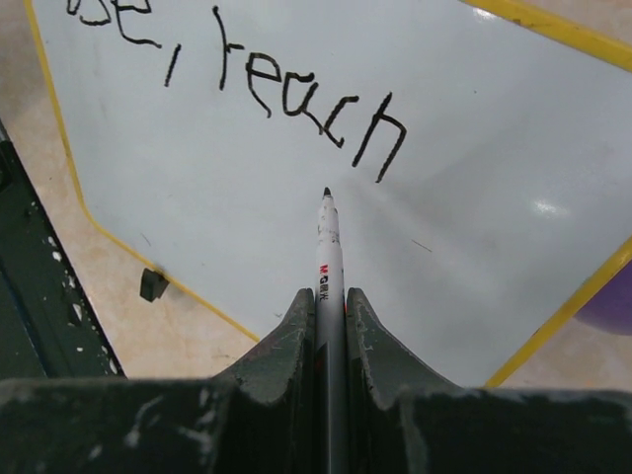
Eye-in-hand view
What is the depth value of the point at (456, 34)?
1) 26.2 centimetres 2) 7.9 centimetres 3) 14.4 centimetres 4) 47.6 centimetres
3
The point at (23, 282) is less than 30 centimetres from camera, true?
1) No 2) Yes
1
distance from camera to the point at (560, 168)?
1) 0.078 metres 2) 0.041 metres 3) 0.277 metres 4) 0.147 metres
4
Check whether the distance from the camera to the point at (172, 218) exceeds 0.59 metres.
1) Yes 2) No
2
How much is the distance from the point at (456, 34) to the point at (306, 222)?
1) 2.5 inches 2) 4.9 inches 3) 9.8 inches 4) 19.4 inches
2
